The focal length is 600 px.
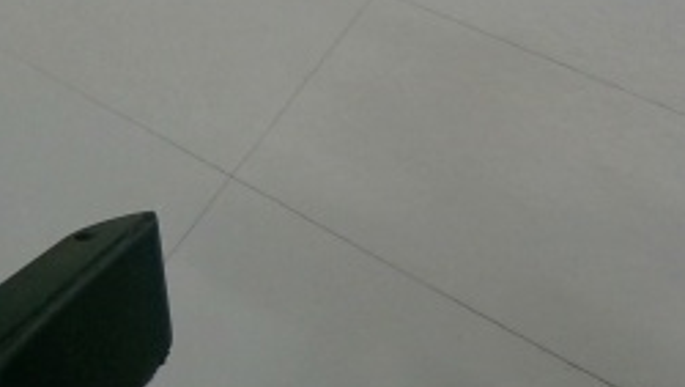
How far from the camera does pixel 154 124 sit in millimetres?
218

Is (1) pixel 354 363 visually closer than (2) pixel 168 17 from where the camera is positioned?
Yes

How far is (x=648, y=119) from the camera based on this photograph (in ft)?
0.623

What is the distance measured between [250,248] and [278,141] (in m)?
0.039

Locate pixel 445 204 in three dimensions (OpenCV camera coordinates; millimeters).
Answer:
(33, 4, 188)

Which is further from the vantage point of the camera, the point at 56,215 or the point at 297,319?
the point at 56,215

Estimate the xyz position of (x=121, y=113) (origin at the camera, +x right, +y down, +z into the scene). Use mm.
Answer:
(-78, -28, 222)

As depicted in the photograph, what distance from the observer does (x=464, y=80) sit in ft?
0.680

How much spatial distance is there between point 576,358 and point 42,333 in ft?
0.463

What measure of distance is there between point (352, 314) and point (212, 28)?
0.411 ft

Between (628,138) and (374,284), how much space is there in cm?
9.6

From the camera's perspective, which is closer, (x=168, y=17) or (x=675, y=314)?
(x=675, y=314)

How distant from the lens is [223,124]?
214 mm

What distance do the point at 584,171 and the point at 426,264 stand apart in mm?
60

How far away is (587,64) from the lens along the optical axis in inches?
7.98

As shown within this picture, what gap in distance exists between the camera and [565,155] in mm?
189

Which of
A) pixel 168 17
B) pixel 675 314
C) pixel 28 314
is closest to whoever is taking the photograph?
pixel 28 314

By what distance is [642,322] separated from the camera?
0.535ft

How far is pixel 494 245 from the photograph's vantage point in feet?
0.589

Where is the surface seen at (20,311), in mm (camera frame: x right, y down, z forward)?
(-33, 12, 66)

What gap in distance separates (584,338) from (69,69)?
0.672 ft

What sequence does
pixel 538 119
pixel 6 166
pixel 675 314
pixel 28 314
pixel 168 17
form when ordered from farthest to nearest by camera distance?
pixel 168 17 → pixel 6 166 → pixel 538 119 → pixel 675 314 → pixel 28 314

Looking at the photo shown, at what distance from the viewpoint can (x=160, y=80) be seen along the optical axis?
22.7 cm
